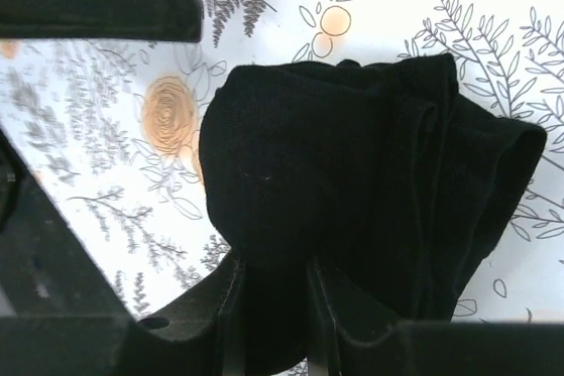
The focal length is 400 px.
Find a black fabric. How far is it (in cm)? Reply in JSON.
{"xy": [370, 169], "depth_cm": 11.0}
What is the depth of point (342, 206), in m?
0.112
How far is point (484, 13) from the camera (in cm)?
12.4
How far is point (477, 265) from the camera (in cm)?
12.9
